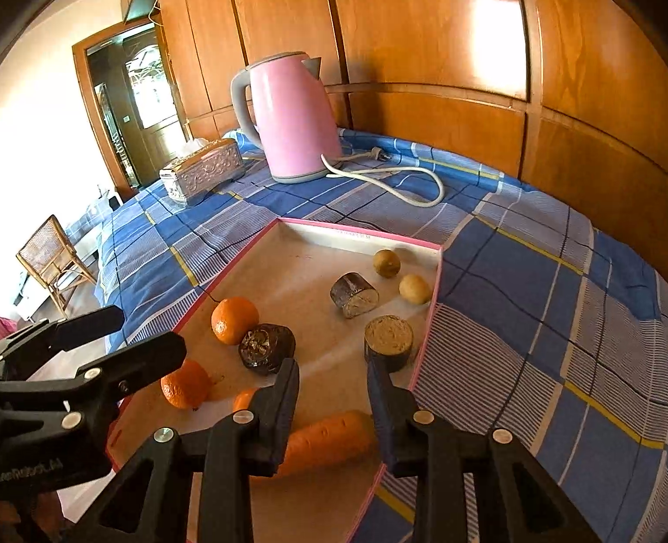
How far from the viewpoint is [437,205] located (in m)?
0.340

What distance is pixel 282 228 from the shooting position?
30.4cm

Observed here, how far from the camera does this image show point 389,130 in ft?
1.601

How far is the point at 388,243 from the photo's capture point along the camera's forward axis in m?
0.258

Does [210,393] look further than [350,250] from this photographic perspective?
No

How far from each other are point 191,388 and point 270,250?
17.5cm

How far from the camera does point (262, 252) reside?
286 millimetres

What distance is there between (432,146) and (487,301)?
0.351 meters

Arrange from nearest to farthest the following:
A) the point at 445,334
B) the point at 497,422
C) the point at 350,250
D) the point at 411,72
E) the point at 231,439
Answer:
the point at 231,439
the point at 497,422
the point at 445,334
the point at 350,250
the point at 411,72

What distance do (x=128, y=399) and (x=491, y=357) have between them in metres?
0.291

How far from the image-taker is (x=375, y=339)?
6.82 inches

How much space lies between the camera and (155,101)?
2.643 meters

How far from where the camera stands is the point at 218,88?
2.585 feet

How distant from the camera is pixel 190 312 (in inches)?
8.26

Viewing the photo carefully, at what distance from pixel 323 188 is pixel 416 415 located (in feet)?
1.294

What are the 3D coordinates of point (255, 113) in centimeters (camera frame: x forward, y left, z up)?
(40.7, 13.7, 28.6)

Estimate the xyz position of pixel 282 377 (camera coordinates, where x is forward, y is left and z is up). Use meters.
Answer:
(0.099, 0.021, -0.042)

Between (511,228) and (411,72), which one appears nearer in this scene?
(511,228)

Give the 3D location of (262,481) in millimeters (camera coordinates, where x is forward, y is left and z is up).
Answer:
(128, 46, -132)

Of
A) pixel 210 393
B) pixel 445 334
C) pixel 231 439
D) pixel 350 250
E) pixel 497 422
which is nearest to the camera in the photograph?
pixel 231 439

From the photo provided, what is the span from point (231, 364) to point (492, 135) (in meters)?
0.487

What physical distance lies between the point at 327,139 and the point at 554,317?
0.426 metres

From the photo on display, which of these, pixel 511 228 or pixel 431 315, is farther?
pixel 511 228
